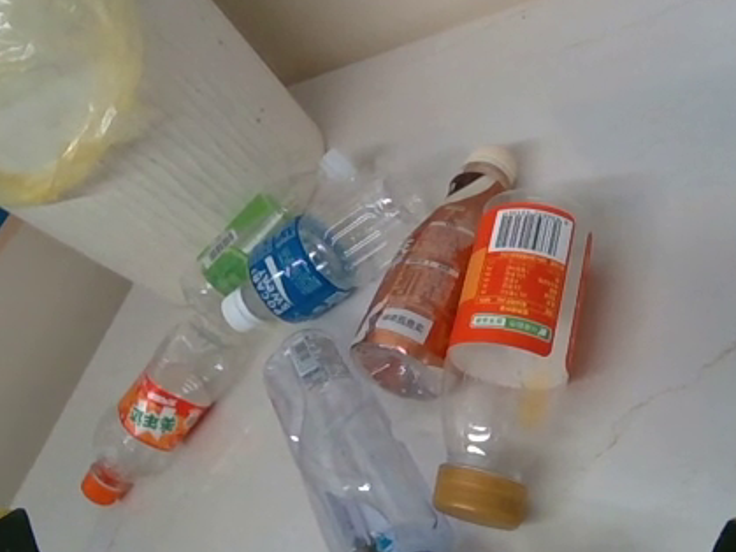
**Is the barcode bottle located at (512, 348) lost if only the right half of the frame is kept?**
no

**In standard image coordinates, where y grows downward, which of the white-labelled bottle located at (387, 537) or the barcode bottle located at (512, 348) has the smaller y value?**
the barcode bottle

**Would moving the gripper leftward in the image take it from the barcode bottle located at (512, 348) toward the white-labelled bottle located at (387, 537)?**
yes

